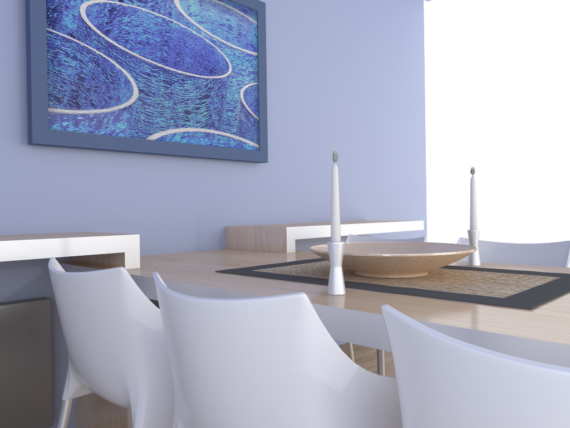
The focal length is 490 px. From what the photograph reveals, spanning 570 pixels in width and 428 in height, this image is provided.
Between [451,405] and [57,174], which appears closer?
[451,405]

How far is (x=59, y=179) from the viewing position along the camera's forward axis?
6.73ft

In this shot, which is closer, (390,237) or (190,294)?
(190,294)

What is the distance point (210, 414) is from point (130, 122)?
1624mm

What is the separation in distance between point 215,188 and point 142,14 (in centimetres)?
90

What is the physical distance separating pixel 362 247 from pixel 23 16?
1601 millimetres

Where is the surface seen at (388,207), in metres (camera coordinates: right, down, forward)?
(0.80, -0.05, 3.80)

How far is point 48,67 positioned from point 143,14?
532mm

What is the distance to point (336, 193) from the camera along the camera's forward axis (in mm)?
1165

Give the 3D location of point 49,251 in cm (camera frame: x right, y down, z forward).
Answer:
(-75, 12, 158)

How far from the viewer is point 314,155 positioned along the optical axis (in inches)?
126

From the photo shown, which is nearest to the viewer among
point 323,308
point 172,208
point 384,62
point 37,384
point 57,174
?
point 323,308

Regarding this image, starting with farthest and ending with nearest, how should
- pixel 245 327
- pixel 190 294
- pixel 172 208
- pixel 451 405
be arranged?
pixel 172 208, pixel 190 294, pixel 245 327, pixel 451 405

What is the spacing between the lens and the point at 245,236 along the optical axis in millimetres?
2557

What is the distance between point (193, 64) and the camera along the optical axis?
8.02 ft

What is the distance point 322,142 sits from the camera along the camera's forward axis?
3.25 metres

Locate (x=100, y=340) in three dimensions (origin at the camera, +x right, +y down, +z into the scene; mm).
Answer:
(-452, 311, 1210)

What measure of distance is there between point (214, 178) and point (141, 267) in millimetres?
912

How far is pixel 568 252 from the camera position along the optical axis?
5.93 ft

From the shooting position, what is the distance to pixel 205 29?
2497mm

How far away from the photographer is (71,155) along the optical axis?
208 centimetres

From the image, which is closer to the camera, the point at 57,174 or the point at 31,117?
the point at 31,117

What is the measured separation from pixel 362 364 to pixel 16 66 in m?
2.33
